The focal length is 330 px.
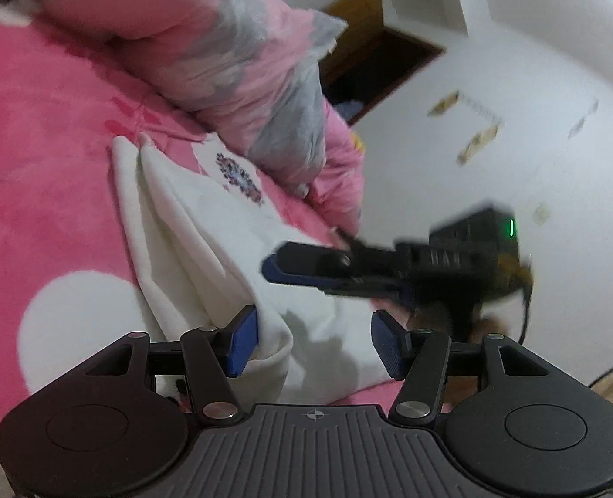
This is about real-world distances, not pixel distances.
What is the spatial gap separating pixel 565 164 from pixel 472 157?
1.928 ft

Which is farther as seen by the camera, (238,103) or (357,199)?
(357,199)

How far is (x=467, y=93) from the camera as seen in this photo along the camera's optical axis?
5.955ft

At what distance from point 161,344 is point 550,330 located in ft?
5.45

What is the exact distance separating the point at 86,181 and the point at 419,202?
182.7cm

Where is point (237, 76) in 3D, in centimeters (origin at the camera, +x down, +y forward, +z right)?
(-28.4, 47.9, -11.7)

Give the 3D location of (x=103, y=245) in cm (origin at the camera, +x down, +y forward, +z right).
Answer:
(-0.1, 16.0, -11.6)

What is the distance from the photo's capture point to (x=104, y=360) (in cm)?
7.2

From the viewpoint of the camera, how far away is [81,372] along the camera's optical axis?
64 millimetres

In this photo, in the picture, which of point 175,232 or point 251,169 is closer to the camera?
point 175,232

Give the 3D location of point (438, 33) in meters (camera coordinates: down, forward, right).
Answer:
(-1.783, 2.105, 1.081)

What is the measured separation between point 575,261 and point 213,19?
1.72 m

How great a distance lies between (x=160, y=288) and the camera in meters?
0.17

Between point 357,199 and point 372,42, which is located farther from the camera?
point 372,42

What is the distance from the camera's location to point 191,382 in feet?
0.23

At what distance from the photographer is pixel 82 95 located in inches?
9.86

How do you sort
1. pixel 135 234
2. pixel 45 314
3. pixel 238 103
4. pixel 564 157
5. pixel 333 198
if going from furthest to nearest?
pixel 564 157, pixel 333 198, pixel 238 103, pixel 135 234, pixel 45 314

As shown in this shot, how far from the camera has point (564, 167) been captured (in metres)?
1.34

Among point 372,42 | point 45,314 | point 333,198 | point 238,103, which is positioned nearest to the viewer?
point 45,314

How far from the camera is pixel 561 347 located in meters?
1.12

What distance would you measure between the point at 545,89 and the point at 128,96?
228.1 centimetres

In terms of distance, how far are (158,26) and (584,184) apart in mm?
1935

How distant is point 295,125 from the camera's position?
0.70 metres
